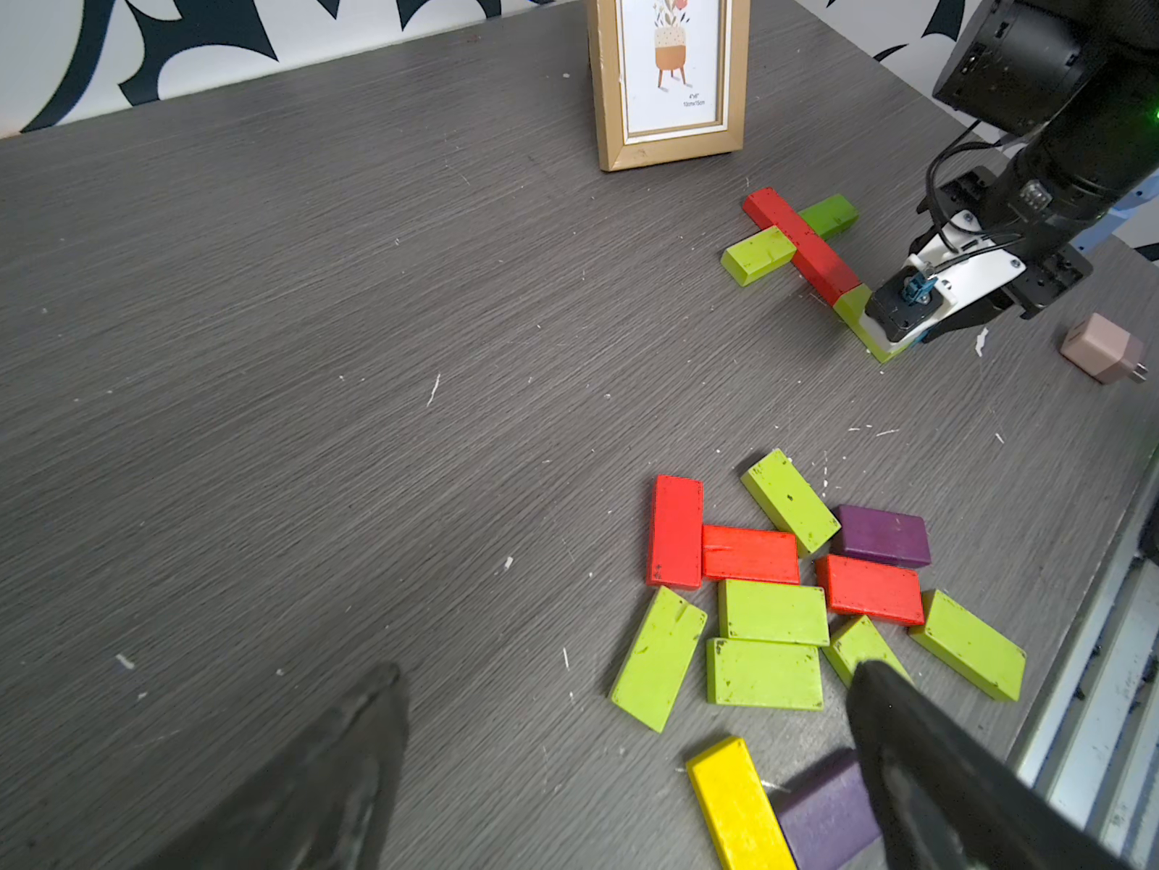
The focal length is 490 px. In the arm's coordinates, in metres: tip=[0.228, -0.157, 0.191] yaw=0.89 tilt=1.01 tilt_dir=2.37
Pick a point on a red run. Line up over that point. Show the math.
Red run: at (805, 245)
Spot straight below the gripper: (570, 710)
Gap right in the image ≈ 0.182 m
Gap up in the image ≈ 0.324 m
Image right, in the arm's axes = (cos(yaw), sin(yaw)) = (cos(0.89), sin(0.89)) = (0.629, 0.777)
Image up, in the arm's axes = (-sin(yaw), cos(yaw)) = (-0.777, 0.629)
Move = gap right · image right + gap up · image up = 0.182 · (0.629, 0.777) + 0.324 · (-0.777, 0.629) = (-0.137, 0.345) m
New position = tip + move = (0.228, -0.157) + (-0.137, 0.345) = (0.091, 0.188) m
Distance to move = √((-0.137)² + 0.345²) = 0.371 m
Lined up already (within 0.02 m)? 0.371 ≥ 0.02, so no
